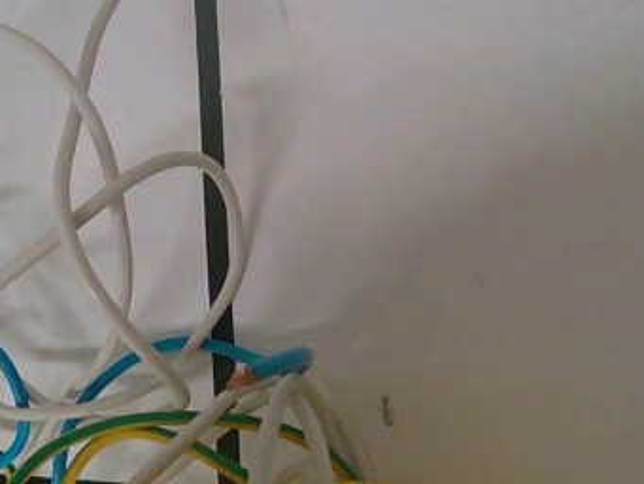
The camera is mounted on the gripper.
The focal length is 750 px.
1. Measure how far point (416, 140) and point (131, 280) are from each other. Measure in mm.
50
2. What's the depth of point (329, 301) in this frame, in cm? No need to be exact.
10
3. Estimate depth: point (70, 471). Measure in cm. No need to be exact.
12
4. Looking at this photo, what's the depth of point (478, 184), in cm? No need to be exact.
9
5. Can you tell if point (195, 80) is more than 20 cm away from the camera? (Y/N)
N
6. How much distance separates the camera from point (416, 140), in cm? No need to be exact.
10
